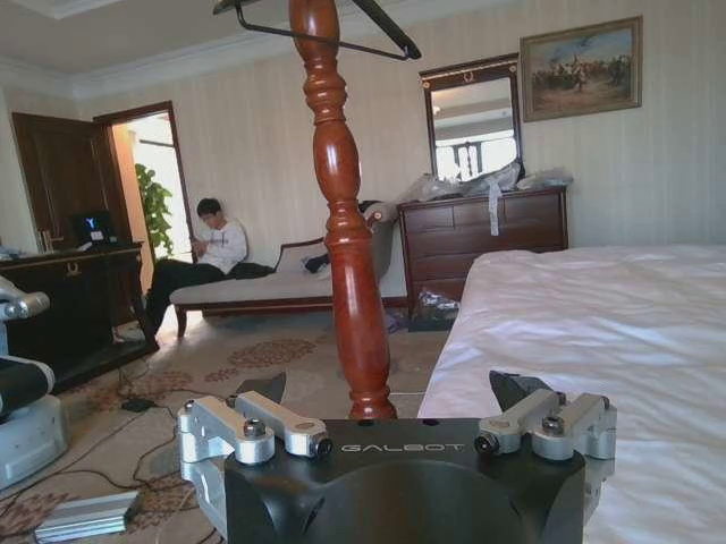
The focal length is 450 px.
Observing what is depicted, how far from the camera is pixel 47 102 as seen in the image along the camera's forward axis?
421.4 cm

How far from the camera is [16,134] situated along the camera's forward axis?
3.798 meters

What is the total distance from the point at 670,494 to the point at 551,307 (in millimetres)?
587

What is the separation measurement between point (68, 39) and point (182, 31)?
0.903 metres

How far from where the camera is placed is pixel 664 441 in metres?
0.416

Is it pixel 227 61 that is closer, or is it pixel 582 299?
pixel 582 299

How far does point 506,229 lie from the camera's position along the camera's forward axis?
10.385ft

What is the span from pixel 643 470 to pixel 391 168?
3.566 m

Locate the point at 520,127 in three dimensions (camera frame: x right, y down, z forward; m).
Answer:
(1.199, -1.168, 3.446)

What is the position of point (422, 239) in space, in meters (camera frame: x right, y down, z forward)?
(0.427, -0.286, 3.335)

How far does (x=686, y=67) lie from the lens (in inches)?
122.89

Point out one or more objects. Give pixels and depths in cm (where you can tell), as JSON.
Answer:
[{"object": "clothes hanger", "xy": [380, 25]}, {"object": "coat stand", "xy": [344, 226], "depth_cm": 78.1}]

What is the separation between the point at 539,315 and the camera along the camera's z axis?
85.2 cm

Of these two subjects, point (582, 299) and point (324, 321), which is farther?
point (324, 321)

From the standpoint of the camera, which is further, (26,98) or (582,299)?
(26,98)

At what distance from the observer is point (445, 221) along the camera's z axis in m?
3.270

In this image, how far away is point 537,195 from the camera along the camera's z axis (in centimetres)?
307.4

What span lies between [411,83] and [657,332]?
3361mm
